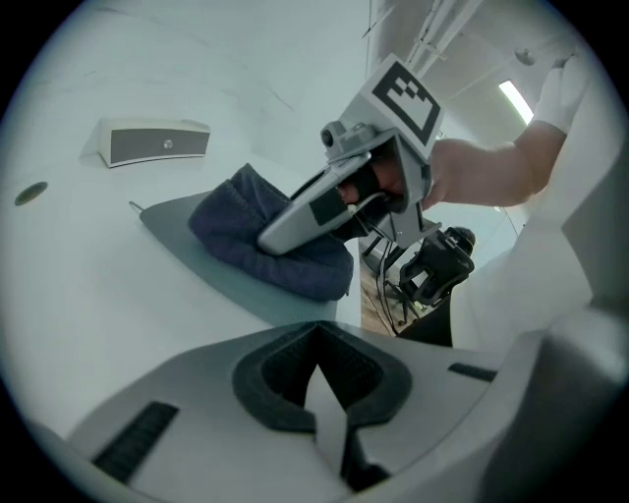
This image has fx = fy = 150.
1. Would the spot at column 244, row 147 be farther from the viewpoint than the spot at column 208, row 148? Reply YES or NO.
YES
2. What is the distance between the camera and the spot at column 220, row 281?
0.104 m
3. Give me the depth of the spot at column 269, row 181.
0.368 m
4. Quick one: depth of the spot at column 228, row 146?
0.466 m
